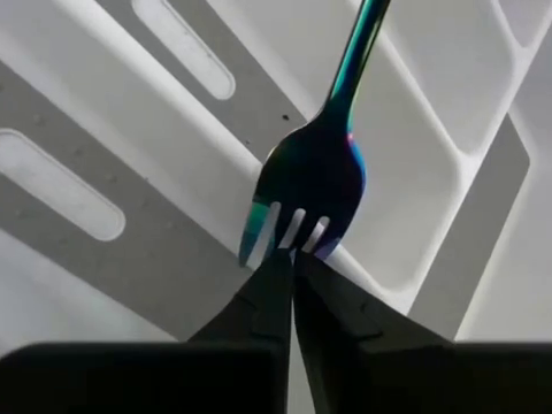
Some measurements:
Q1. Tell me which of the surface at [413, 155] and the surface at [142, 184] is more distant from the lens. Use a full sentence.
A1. As for the surface at [413, 155] and the surface at [142, 184], the farther away is the surface at [413, 155].

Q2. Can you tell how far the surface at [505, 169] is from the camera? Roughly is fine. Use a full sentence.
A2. As far as I can tell, the surface at [505, 169] is 10 in from the camera.

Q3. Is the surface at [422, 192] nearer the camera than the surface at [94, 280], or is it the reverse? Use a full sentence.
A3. In the depth comparison of the surface at [422, 192] and the surface at [94, 280], the closer one is the surface at [94, 280].

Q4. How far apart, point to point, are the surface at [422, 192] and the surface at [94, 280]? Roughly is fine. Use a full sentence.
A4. Going straight from the surface at [422, 192] to the surface at [94, 280] covers 5 in.

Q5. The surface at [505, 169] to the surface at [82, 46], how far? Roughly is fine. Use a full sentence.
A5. From the surface at [505, 169] to the surface at [82, 46] it is 11 in.

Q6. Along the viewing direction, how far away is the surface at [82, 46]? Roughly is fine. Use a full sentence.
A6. From where the picture was taken, the surface at [82, 46] is about 4 in away.

